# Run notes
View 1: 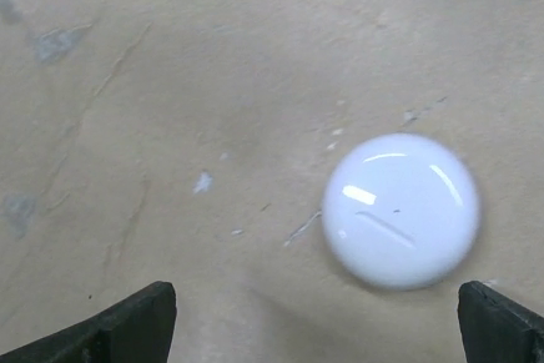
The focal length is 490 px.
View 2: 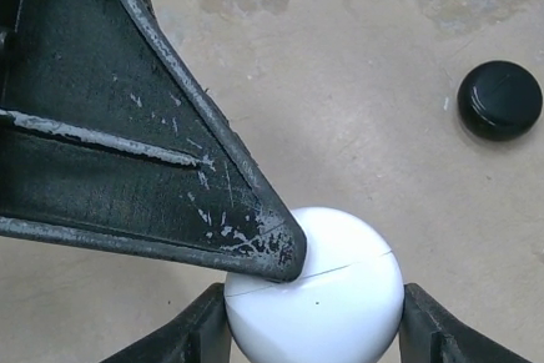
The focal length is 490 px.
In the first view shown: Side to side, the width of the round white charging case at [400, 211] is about 4.9cm.
